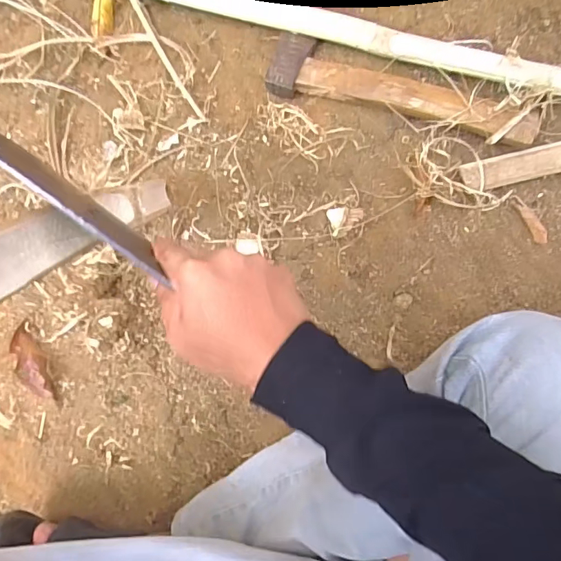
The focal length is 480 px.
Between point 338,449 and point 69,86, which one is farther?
point 69,86

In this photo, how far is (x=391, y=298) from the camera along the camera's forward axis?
50.0 cm

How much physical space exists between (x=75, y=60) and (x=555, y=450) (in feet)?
1.928

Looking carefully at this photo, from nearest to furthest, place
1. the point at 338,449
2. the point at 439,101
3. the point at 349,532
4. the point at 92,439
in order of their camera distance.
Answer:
the point at 338,449
the point at 349,532
the point at 439,101
the point at 92,439

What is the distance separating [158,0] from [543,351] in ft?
1.701

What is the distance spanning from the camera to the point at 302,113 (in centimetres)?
50.2

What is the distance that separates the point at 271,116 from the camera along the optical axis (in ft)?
1.661

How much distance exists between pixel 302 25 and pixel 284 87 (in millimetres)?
76

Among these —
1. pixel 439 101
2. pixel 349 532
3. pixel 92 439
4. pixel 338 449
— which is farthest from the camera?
pixel 92 439

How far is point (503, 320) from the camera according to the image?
364 mm

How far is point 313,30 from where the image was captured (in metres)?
0.506

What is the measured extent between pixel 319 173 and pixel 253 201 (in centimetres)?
7.5

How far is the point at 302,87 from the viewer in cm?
49.4

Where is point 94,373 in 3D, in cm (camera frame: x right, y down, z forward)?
(-20.5, 10.2, 53.5)

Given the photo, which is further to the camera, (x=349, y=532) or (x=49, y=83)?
(x=49, y=83)

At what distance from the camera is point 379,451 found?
0.902 ft

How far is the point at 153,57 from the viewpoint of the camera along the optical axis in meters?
0.534

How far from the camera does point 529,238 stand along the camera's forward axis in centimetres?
49.0

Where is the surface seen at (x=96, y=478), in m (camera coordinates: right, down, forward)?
(-0.200, 0.215, 0.527)

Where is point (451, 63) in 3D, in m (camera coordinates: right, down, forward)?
(0.171, -0.216, 0.484)

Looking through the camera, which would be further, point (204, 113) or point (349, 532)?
point (204, 113)

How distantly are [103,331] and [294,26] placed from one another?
1.267 ft

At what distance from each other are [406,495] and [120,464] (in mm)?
359
